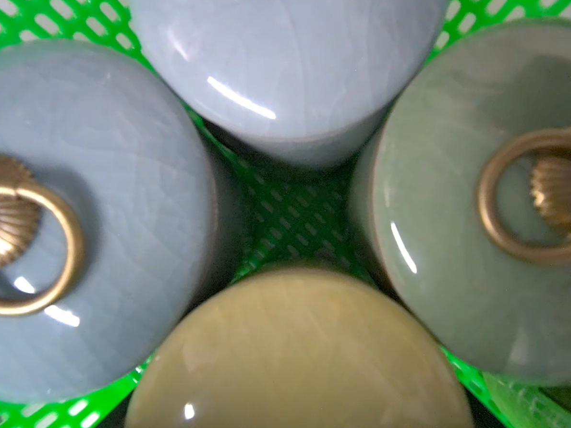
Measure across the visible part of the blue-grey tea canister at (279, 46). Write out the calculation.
True size: about 6.8 cm
Edge pixels: (142, 46), (432, 46)
Size in pixels = 432 - 142 = 290 px
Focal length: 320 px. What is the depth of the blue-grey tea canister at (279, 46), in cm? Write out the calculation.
Depth = focal length * true size / size in pixels = 320 * 6.8 / 290 = 7.5 cm
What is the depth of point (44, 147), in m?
0.07
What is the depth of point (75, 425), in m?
0.13
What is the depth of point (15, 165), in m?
0.06
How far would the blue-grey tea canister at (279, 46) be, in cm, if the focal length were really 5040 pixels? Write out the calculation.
Depth = focal length * true size / size in pixels = 5040 * 6.8 / 290 = 118.2 cm
